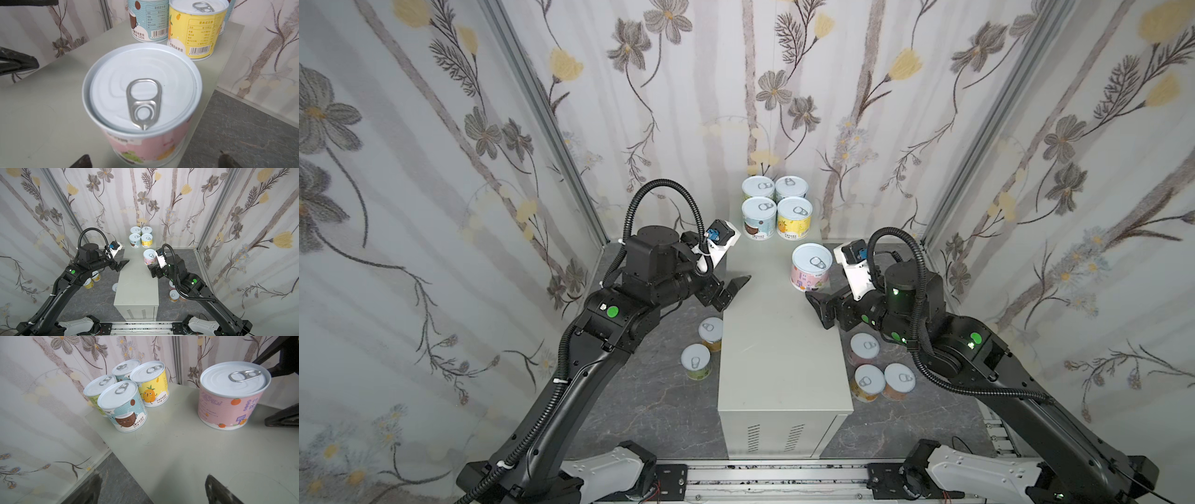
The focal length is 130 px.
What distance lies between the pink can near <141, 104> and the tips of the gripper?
0.045 m

